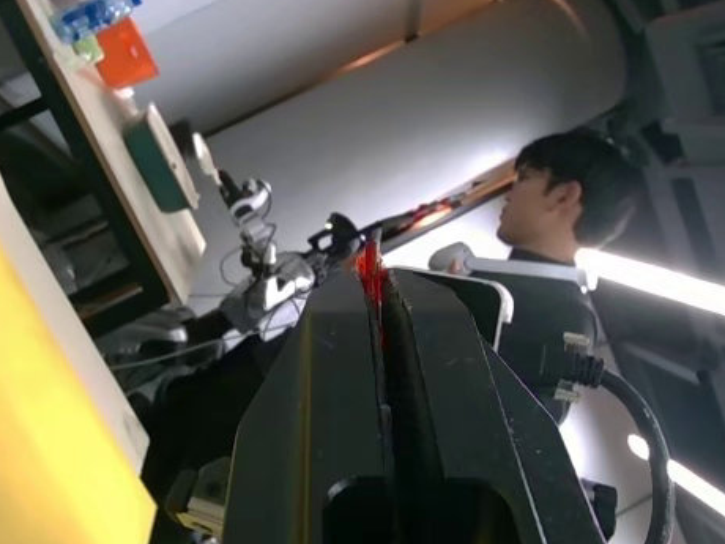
Could you figure out which of the point at [115, 178] and the point at [26, 399] is farther away?
Answer: point at [115, 178]
Find the distance between the point at [536, 194] and the camera. In inches, please. No need to be exact.
Answer: 48
Can you tell how far the point at [141, 517] is from the camera? In inches, please. No need to be exact.
Answer: 20
Estimate how far from the lens the point at [287, 361] is. In inches, please. No need to be exact.
Answer: 3
How far does the camera sit from the point at [459, 382]? In inches, please. No need to be exact.
Answer: 3
